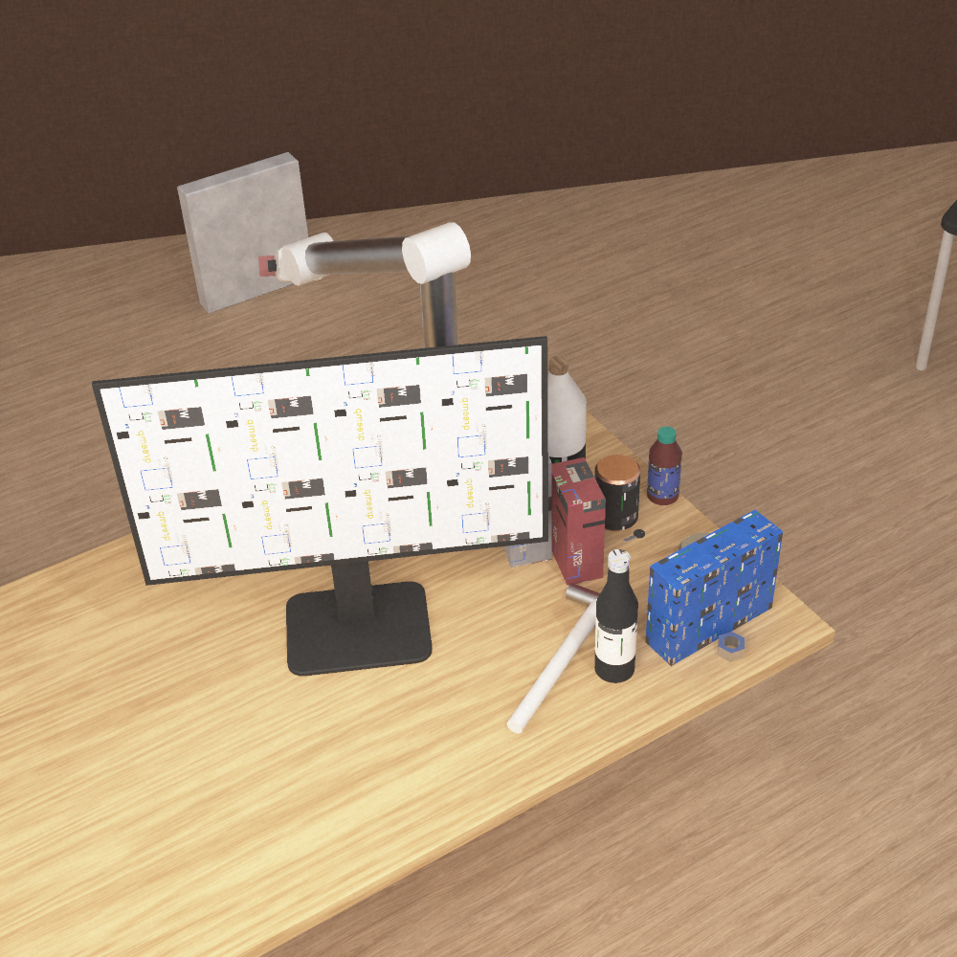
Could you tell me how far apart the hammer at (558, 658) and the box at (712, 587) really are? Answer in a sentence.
The hammer at (558, 658) and the box at (712, 587) sit about 0.25 m from each other.
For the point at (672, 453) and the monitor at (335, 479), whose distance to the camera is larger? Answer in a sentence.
Measured from the camera, the farther of the point at (672, 453) and the monitor at (335, 479) is the point at (672, 453).
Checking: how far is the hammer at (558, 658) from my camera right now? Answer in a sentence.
The distance from the camera to the hammer at (558, 658) is 2.08 m.
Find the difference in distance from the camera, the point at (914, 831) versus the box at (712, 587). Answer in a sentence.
Relative to the box at (712, 587), the point at (914, 831) is further back by 0.68 m.
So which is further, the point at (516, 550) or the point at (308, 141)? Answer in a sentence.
Seen from the camera, of the point at (516, 550) and the point at (308, 141) the further one is the point at (308, 141).
